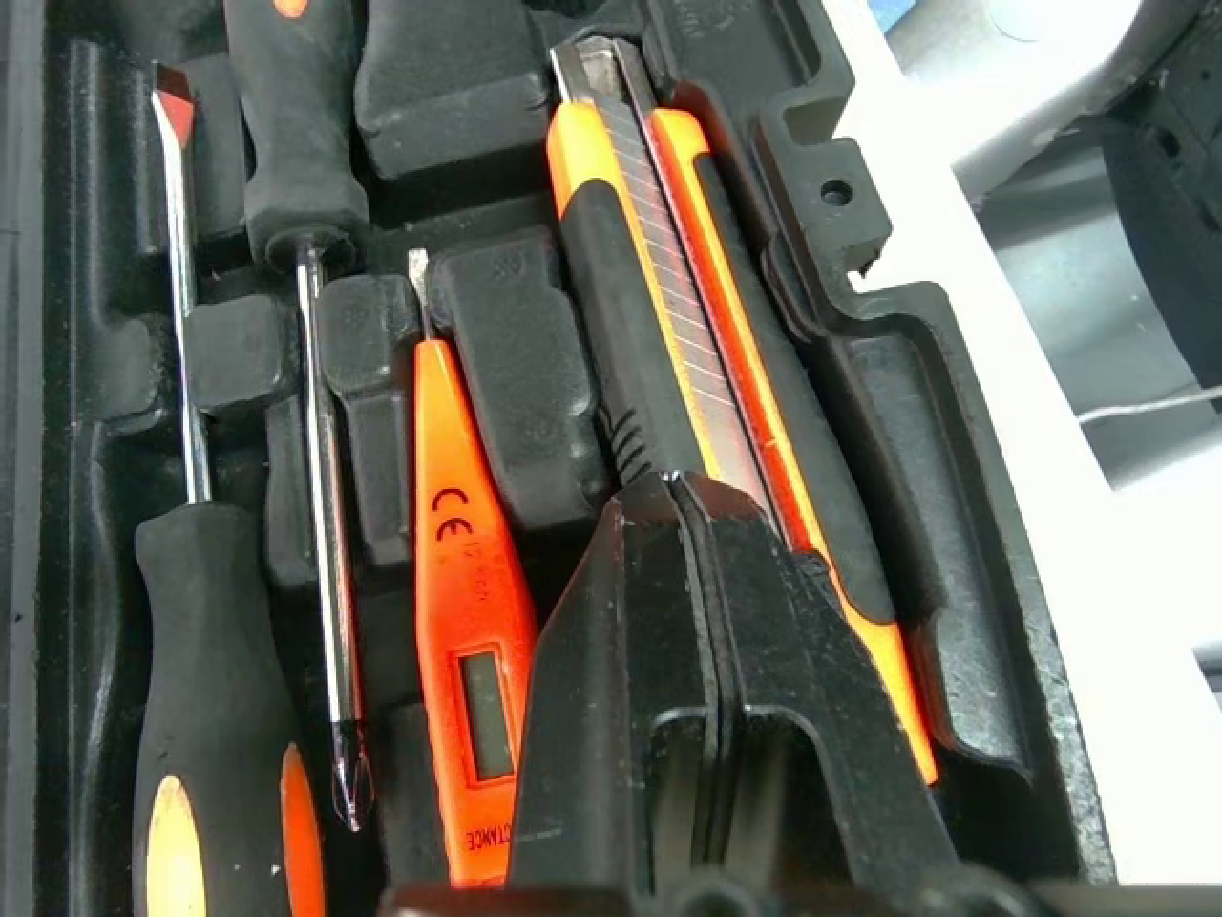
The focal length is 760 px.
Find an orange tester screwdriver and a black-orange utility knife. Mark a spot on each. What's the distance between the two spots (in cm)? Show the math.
Orange tester screwdriver: pixel (464, 610), depth ~ 10.5 cm
Black-orange utility knife: pixel (650, 325), depth ~ 11.2 cm
Offset across the image ~ 4.8 cm
Depth offset = 11.2 - 10.5 = 0.7 cm
Distance = sqrt(offset across the image**2 + depth offset**2) = sqrt(4.8**2 + 0.7**2) = 4.9 cm
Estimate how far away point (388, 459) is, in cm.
11.7
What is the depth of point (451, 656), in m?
0.103
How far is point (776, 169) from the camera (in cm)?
11.7
